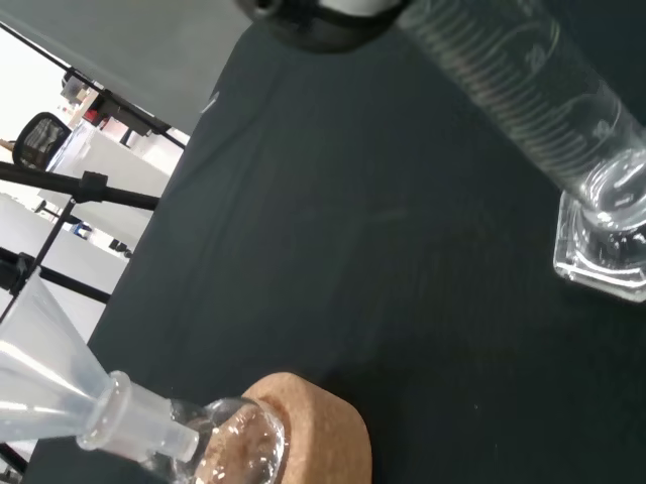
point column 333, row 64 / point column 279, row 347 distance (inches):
11
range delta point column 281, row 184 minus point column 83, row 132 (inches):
-90
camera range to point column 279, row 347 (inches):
13
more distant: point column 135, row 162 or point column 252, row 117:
point column 135, row 162
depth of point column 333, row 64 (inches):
20
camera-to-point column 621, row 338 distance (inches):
7
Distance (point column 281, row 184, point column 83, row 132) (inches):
101
